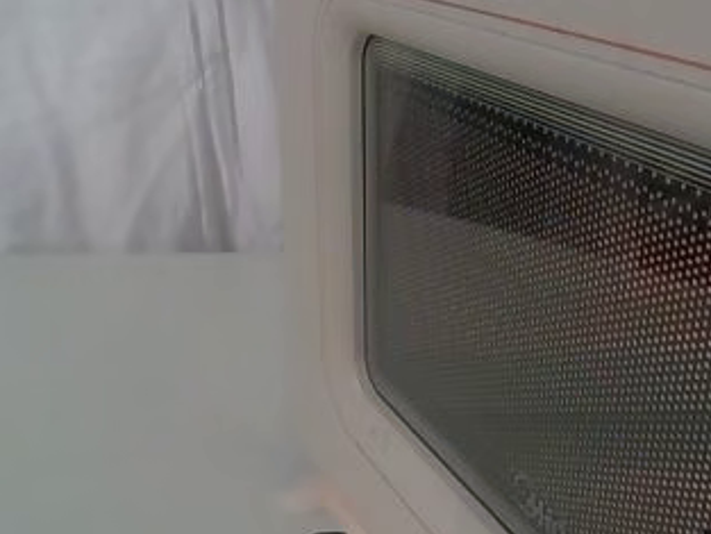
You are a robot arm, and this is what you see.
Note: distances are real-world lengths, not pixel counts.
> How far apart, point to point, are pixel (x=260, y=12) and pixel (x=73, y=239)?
23.0 cm
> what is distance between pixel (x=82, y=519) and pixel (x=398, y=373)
16.6 cm
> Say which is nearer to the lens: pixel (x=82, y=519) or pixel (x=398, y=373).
Pixel (x=398, y=373)
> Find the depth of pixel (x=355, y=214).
30.8 cm
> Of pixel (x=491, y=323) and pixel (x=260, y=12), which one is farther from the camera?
Pixel (x=260, y=12)
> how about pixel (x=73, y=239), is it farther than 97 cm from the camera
No
